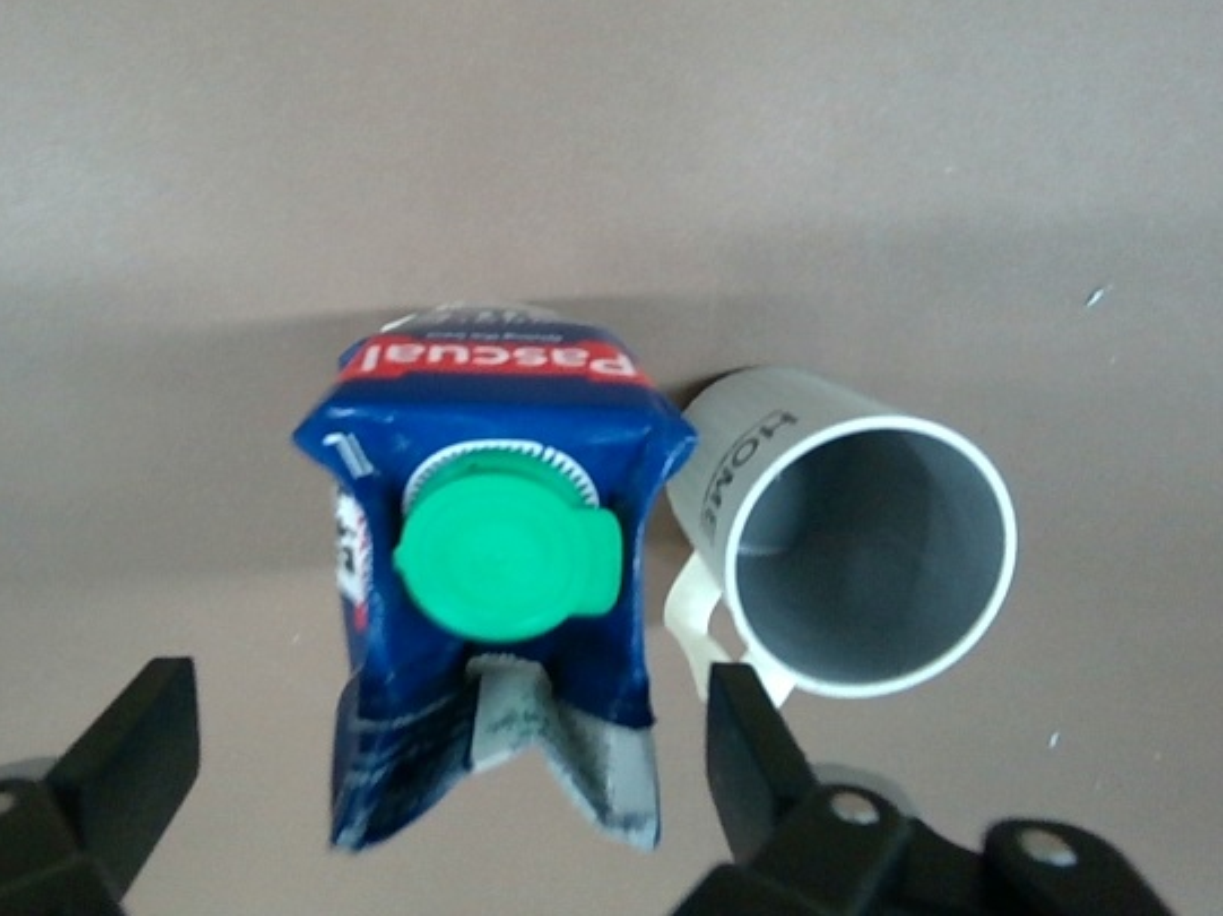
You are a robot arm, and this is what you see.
Q1. Is it true that the cup at column 848, row 525 is closer to the camera than the green cap at column 507, row 555?
A1. No.

Q2. If a lamp at the camera lit two equally pale objects, which would get less light, the green cap at column 507, row 555 or the cup at column 848, row 525?
A2. The cup.

Q3. Which side of the cup at column 848, row 525, right or left from the camera's view, can a gripper come in from sideways with no risk of bumping the green cap at column 507, row 555?
A3. Right.

Q4. Looking through the back of a transparency of this image, is the green cap at column 507, row 555 on the left or right of the cup at column 848, row 525?
A4. Right.

